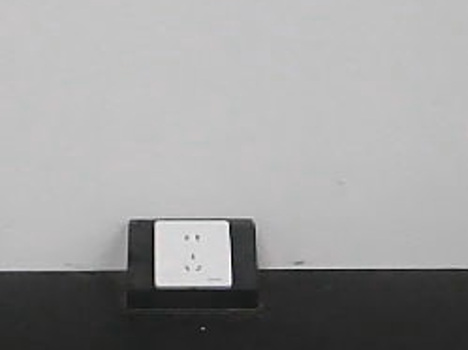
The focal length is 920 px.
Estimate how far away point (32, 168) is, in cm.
105.4
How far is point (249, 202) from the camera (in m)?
1.074
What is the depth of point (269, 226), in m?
1.089
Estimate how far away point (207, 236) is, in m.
1.047
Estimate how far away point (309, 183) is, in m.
1.059
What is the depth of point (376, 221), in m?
1.083
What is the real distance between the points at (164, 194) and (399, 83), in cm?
29.0
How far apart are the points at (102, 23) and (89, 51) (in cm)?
3.4
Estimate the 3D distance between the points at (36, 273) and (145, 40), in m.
0.308
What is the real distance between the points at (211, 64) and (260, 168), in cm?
13.2
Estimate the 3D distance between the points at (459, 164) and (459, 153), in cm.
1.3
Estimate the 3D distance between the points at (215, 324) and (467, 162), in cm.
34.5
